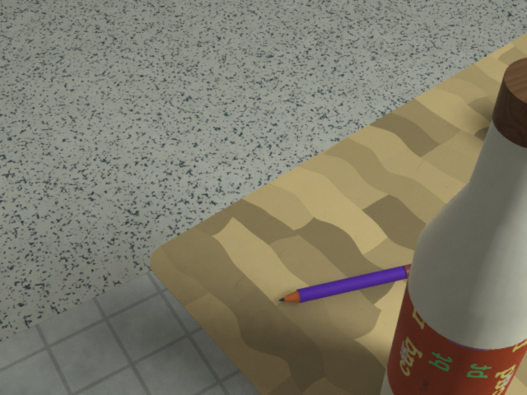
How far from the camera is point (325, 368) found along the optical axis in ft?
1.380

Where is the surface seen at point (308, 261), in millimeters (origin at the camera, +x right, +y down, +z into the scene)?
(30, 43, 476)

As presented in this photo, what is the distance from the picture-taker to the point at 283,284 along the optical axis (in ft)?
1.520

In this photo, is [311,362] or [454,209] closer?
[454,209]

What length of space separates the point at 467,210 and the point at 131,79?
5.646 ft

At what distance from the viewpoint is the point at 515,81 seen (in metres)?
0.235

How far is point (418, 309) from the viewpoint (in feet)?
1.011

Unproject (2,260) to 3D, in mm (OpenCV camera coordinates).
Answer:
(-544, 132, 1478)

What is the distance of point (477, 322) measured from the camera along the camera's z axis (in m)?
0.285

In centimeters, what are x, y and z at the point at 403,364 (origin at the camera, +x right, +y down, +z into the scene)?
(6.8, 8.1, 34.2)

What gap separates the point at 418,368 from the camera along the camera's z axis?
32.9 cm

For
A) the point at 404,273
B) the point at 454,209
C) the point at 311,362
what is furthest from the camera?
the point at 404,273

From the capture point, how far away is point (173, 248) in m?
0.485

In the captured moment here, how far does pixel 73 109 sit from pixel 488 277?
166.7 centimetres

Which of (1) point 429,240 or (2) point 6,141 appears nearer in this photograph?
(1) point 429,240

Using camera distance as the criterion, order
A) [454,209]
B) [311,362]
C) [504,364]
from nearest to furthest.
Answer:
[454,209]
[504,364]
[311,362]

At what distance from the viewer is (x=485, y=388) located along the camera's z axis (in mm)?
323

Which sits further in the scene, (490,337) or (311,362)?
(311,362)

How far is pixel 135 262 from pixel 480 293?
4.106 ft

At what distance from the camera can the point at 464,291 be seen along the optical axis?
0.281m

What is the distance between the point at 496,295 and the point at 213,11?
1969mm

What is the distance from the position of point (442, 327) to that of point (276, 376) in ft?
0.477

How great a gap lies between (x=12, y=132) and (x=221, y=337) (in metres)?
1.470
